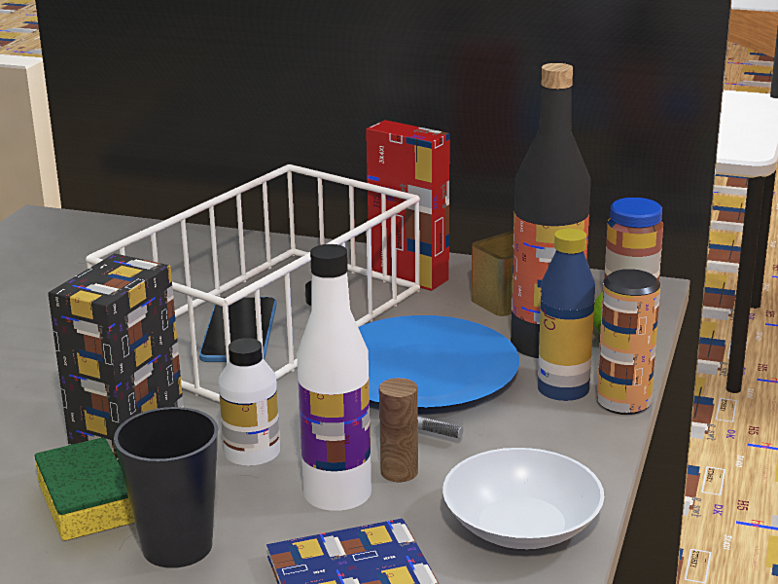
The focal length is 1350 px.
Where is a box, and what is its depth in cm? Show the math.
Pixel: (115, 346)
Opposite edges: (57, 364), (178, 352)
Size in the image = sqrt((178 - 57)**2 + (364 - 352)**2) = 122 px
Actual size ~ 11.4 cm
Depth = focal length * actual size / size in the image = 1350 * 11.4 / 122 = 126.1 cm
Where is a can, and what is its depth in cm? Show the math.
Pixel: (627, 341)
Opposite edges: (623, 414), (632, 268)
Size in the image = sqrt((632 - 623)**2 + (414 - 268)**2) = 146 px
Actual size ~ 14.1 cm
Depth = focal length * actual size / size in the image = 1350 * 14.1 / 146 = 130.4 cm
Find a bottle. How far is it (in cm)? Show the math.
Pixel: (334, 390)
Opposite edges: (298, 378), (368, 376)
Size in the image = sqrt((368 - 298)**2 + (378 - 376)**2) = 70 px
Actual size ~ 5.8 cm
Depth = focal length * actual size / size in the image = 1350 * 5.8 / 70 = 111.9 cm
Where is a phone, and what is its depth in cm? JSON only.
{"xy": [237, 326], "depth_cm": 147.2}
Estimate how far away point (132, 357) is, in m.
1.21
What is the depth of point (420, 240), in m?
1.55
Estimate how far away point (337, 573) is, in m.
1.07
